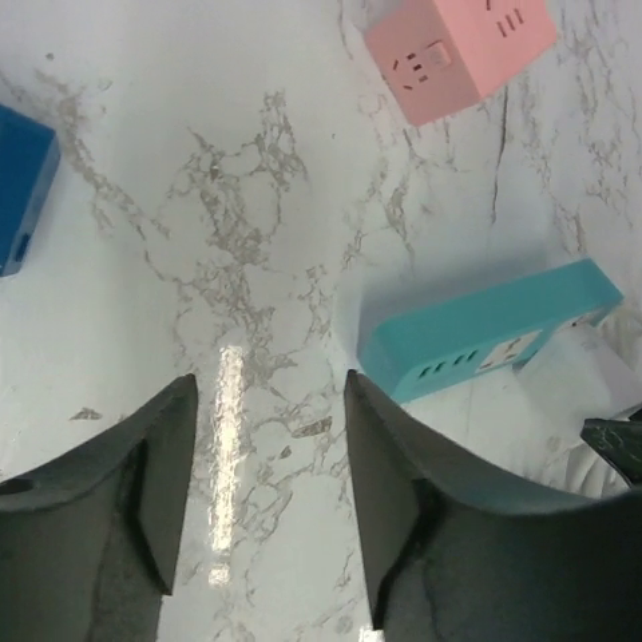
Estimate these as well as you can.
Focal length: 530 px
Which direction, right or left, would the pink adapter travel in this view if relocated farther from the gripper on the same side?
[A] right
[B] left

[A] right

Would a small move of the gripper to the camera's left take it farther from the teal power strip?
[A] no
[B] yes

[B] yes

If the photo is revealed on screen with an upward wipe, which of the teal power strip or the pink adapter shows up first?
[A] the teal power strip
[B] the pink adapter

[A] the teal power strip

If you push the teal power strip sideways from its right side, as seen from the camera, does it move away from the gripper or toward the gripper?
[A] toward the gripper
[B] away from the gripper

[A] toward the gripper

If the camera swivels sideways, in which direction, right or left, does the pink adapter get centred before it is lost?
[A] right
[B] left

[A] right

